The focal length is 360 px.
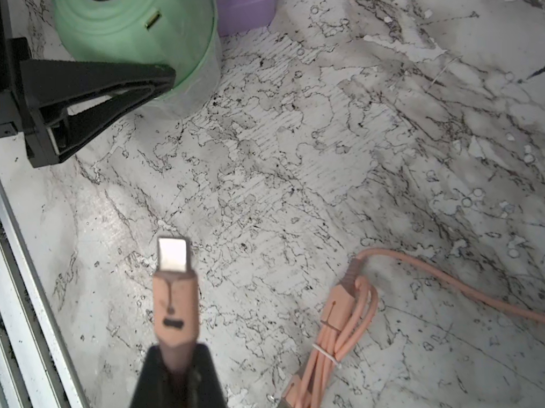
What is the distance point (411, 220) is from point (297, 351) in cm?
10.5

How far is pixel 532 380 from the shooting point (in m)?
0.246

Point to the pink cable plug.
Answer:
(174, 293)

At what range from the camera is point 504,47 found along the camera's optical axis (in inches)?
10.37

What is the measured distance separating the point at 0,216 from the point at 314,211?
25.6cm

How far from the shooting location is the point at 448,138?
0.259 metres

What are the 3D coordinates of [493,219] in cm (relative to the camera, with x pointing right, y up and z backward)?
(12.3, -0.6, -25.4)

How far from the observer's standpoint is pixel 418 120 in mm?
260

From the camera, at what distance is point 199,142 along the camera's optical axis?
0.263m

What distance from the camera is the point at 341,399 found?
24.6cm

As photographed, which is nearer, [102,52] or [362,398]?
[102,52]

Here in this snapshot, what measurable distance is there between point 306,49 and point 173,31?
123mm

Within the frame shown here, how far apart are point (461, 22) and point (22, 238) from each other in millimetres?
355

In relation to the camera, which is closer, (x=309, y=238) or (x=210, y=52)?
(x=210, y=52)

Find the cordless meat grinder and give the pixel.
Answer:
(133,2)

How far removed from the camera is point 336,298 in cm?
24.9

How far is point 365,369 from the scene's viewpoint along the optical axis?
0.811 ft

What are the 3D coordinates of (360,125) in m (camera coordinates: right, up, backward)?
(0.055, 0.050, -0.261)

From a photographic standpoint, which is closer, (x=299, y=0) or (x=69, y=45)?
(x=69, y=45)
